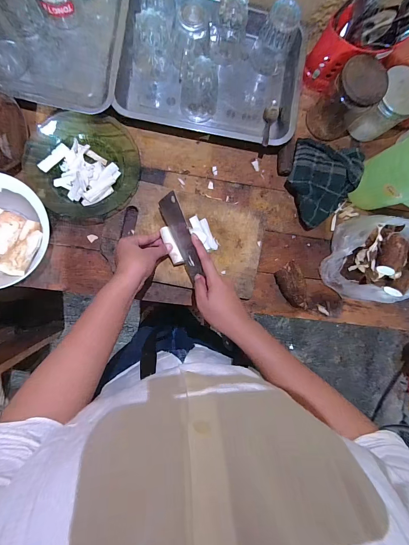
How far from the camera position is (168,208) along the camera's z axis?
18.53 inches

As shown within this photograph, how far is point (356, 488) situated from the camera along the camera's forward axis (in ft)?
0.553

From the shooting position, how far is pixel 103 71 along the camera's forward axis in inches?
20.19

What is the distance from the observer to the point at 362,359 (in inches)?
54.96

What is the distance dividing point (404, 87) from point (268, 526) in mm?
670

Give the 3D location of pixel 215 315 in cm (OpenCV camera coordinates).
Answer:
(1.6, 6.4, 40.6)

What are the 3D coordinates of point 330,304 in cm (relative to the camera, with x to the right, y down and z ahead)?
(26.4, 6.8, 57.7)

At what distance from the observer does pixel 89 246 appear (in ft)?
1.693

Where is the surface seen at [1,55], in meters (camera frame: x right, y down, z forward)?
(-0.370, -0.395, 0.500)

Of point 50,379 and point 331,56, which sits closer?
point 50,379

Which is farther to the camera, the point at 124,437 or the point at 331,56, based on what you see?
the point at 331,56

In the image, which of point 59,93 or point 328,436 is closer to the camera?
point 328,436

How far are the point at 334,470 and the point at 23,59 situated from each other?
2.436 feet

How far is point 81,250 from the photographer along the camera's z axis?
515 millimetres

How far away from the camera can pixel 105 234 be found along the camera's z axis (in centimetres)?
50.5

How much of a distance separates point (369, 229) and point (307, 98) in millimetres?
296

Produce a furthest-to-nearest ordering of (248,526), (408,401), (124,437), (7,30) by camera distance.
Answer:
(408,401) → (7,30) → (124,437) → (248,526)

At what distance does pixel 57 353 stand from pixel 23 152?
0.378 m

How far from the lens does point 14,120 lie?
45.4 centimetres

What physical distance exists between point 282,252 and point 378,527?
46.1 centimetres

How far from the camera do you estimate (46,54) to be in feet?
1.671

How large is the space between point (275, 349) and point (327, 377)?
1200 millimetres

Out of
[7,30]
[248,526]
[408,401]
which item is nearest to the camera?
[248,526]
